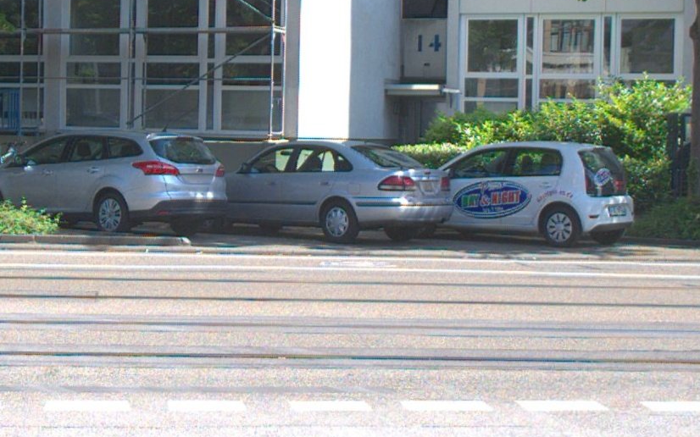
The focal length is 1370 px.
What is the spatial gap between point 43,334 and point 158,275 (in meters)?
4.23

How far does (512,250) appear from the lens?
62.9ft

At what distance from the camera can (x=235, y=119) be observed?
28350 mm

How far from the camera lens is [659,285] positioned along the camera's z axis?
49.3ft

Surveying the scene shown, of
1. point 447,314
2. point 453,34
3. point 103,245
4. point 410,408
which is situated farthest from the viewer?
point 453,34

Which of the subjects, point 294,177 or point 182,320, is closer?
point 182,320

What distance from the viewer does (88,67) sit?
100.0 ft

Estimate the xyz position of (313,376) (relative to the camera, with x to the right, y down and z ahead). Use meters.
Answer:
(-0.23, 0.97, 8.92)

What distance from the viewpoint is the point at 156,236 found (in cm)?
1835

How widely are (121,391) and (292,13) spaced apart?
65.3ft

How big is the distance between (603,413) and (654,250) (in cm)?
1213

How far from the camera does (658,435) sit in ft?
25.3

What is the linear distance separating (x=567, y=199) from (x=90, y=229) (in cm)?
715

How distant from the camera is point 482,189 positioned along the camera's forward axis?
20863 mm

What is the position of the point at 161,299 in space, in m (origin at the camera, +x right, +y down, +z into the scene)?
(-1.72, 0.70, 12.44)

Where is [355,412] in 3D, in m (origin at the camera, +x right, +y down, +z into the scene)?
(0.02, 1.06, 8.02)

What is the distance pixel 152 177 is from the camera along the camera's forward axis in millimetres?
18805

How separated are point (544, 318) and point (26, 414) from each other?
5560 millimetres

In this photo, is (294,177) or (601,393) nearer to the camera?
(601,393)

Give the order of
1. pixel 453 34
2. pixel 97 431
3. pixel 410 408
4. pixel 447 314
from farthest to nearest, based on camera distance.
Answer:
1. pixel 453 34
2. pixel 447 314
3. pixel 410 408
4. pixel 97 431

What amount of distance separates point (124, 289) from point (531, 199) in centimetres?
885

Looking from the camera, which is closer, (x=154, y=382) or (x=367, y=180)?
(x=154, y=382)

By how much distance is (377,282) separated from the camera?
14.3 m
